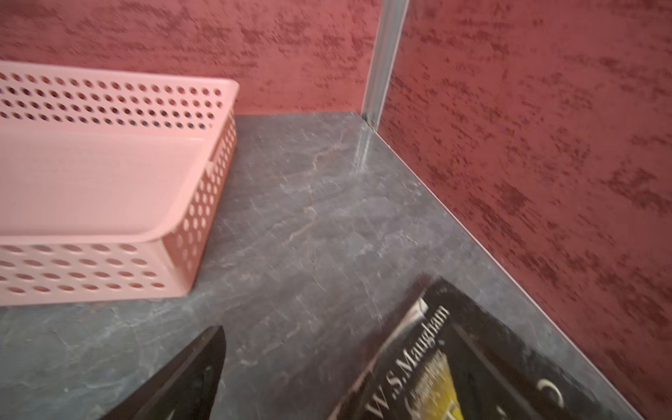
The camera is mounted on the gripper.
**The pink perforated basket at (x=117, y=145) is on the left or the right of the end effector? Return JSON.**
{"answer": "left"}

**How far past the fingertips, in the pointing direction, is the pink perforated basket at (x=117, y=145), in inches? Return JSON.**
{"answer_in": 10.1}

